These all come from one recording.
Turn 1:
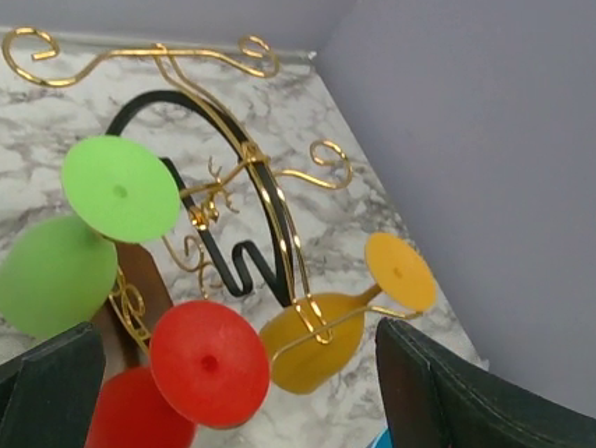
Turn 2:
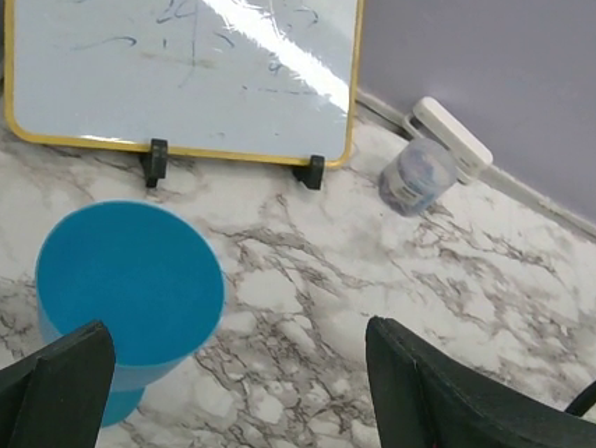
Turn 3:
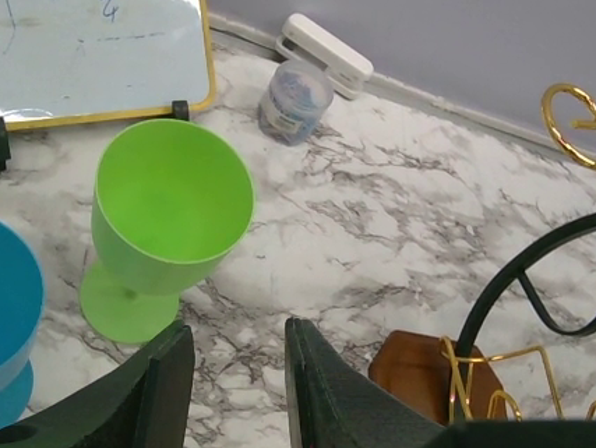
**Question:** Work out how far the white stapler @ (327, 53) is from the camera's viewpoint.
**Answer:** 58.0 centimetres

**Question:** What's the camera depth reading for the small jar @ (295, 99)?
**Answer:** 50.0 centimetres

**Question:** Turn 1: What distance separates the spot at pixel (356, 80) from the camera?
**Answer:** 106.6 centimetres

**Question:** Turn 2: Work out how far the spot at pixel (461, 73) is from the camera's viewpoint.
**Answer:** 60.0 centimetres

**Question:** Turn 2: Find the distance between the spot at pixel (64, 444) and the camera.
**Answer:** 10.6 centimetres

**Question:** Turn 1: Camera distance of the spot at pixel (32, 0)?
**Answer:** 68.7 centimetres

